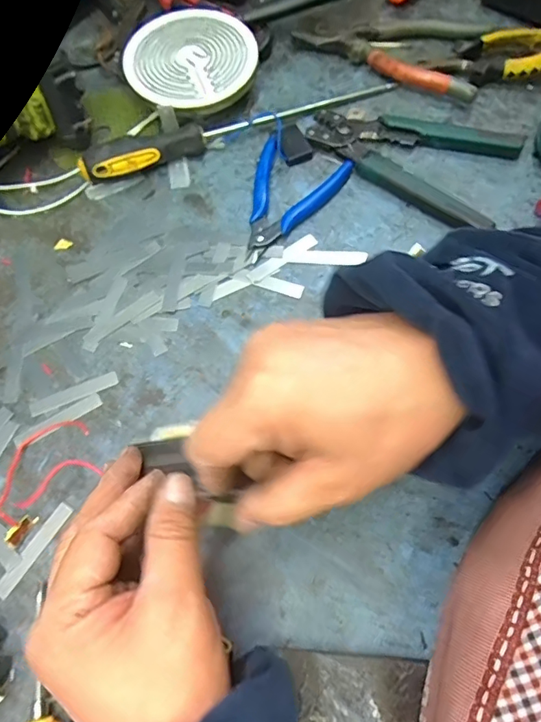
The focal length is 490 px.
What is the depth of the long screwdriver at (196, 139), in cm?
44.3
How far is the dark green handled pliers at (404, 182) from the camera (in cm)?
42.9
